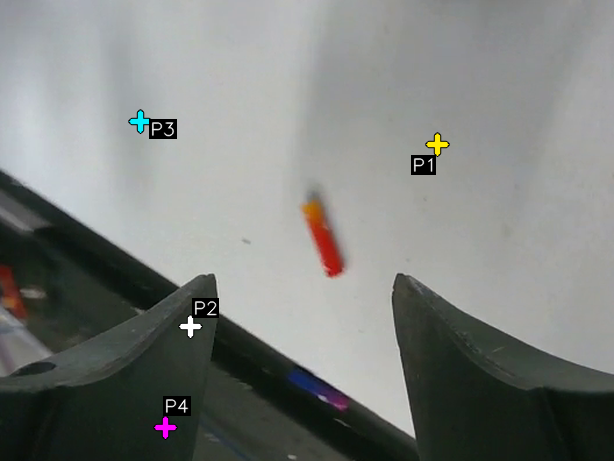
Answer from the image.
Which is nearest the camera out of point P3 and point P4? point P4
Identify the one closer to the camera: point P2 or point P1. point P2
